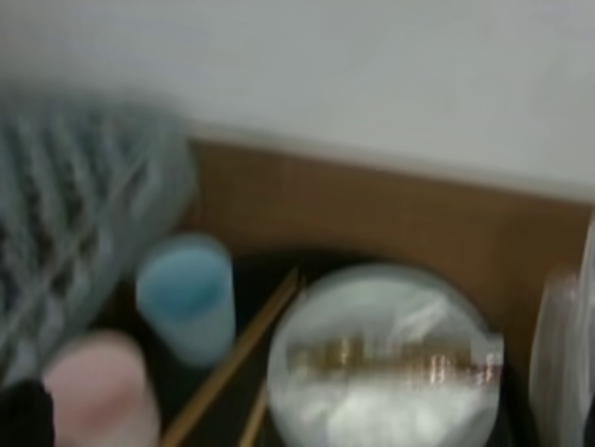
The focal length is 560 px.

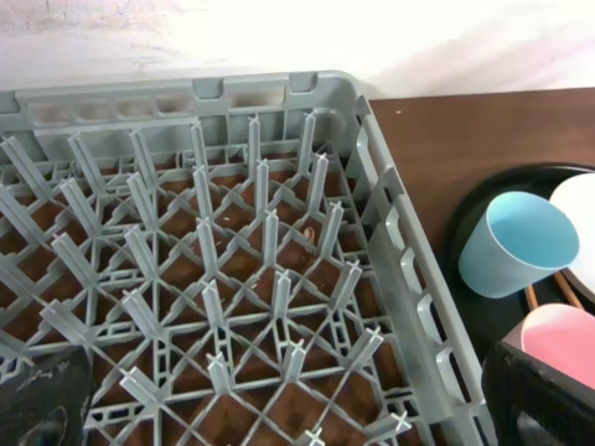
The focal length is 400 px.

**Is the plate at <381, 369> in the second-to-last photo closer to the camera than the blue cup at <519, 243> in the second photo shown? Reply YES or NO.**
NO.

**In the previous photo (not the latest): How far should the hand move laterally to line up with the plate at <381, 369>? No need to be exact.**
Right 5 centimetres.

